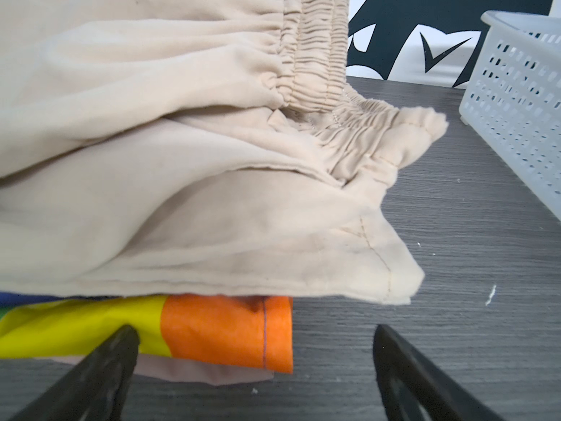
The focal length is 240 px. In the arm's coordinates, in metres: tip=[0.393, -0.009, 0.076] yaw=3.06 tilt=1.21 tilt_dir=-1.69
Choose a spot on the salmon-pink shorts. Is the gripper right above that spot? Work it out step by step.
Salmon-pink shorts: pixel (207, 372)
Where the gripper would land: (238, 375)
Gap right in the image: about -0.018 m
Gap up in the image: about 0.002 m
Image right, in the arm's axes = (cos(yaw), sin(yaw)) = (cos(3.06), sin(3.06)) = (-0.997, 0.082)
Image up, in the arm's axes = (-sin(yaw), cos(yaw)) = (-0.082, -0.997)
Move = gap right * image right + gap up * image up = -0.018 * (-0.997, 0.082) + 0.002 * (-0.082, -0.997) = (0.018, -0.003) m
Goal = tip + move = (0.393, -0.009) + (0.018, -0.003) = (0.411, -0.012) m
Length of the move = sqrt(0.018^2 + (-0.003)^2) = 0.018 m
Lined up (within 0.02 m)? 0.018 < 0.02, so yes
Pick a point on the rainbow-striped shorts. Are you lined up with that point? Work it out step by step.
Rainbow-striped shorts: pixel (91, 323)
Where the gripper would land: (238, 375)
Gap right in the image: about -0.058 m
Gap up in the image: about 0.004 m
Image right, in the arm's axes = (cos(yaw), sin(yaw)) = (cos(3.06), sin(3.06)) = (-0.997, 0.082)
Image up, in the arm's axes = (-sin(yaw), cos(yaw)) = (-0.082, -0.997)
Move = gap right * image right + gap up * image up = -0.058 * (-0.997, 0.082) + 0.004 * (-0.082, -0.997) = (0.057, -0.009) m
Goal = tip + move = (0.393, -0.009) + (0.057, -0.009) = (0.450, -0.018) m
Length of the move = sqrt(0.057^2 + (-0.009)^2) = 0.058 m
Lined up (within 0.02 m)? 0.058 >= 0.02, so no
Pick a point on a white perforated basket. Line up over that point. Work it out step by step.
White perforated basket: pixel (534, 89)
Where the gripper would land: (238, 375)
Gap right in the image: about 0.310 m
Gap up in the image: about 0.230 m
Image right, in the arm's axes = (cos(yaw), sin(yaw)) = (cos(3.06), sin(3.06)) = (-0.997, 0.082)
Image up, in the arm's axes = (-sin(yaw), cos(yaw)) = (-0.082, -0.997)
Move = gap right * image right + gap up * image up = 0.310 * (-0.997, 0.082) + 0.230 * (-0.082, -0.997) = (-0.328, -0.204) m
Goal = tip + move = (0.393, -0.009) + (-0.328, -0.204) = (0.065, -0.213) m
Length of the move = sqrt((-0.328)^2 + (-0.204)^2) = 0.386 m
Lined up before moving (within 0.02 m)? 0.386 >= 0.02, so no
